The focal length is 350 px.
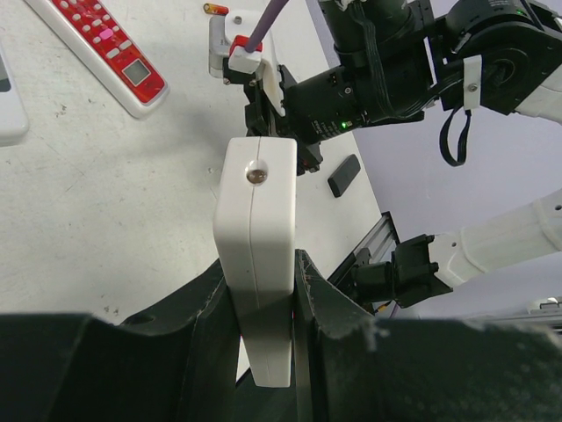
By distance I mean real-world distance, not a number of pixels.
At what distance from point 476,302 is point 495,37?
726 mm

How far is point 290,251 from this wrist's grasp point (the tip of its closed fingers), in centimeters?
6.5

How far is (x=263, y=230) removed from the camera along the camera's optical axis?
3.11 inches

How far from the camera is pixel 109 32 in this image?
0.916 ft

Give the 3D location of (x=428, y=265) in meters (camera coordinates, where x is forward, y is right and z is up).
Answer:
(0.477, 0.206, -0.069)

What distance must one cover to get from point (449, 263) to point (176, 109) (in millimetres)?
388

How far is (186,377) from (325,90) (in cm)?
26.4

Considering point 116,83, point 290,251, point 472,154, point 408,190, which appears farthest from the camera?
point 408,190

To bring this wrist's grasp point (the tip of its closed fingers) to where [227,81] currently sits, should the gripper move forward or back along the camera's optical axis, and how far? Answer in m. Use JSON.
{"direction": "forward", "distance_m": 0.103}

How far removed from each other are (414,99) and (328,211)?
32.1cm

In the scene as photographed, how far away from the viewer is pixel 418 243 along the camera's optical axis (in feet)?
1.66

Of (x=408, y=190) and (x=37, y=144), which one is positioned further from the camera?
(x=408, y=190)

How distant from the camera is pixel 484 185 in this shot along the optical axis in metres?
0.72

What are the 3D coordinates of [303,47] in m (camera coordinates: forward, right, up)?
(0.668, 0.047, 0.324)

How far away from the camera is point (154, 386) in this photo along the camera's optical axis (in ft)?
0.18

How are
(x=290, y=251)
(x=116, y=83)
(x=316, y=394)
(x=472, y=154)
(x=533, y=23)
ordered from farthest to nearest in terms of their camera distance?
(x=472, y=154) > (x=116, y=83) > (x=533, y=23) > (x=290, y=251) > (x=316, y=394)

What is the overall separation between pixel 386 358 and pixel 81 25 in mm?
322

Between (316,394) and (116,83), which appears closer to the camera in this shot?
(316,394)

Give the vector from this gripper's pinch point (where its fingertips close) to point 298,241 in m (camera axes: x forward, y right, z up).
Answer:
(0.323, 0.031, -0.019)

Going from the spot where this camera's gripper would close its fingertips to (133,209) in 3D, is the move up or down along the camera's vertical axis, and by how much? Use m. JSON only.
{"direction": "up", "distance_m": 0.021}

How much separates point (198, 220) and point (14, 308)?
0.531 ft

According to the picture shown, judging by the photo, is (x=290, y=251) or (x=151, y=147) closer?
(x=290, y=251)

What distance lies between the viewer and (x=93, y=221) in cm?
24.9

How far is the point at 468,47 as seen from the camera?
0.23 m

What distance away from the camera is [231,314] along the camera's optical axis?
0.11 meters

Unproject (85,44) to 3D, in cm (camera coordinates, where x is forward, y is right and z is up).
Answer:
(26.2, -14.9, 13.1)

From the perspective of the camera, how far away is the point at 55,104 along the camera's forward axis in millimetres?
247
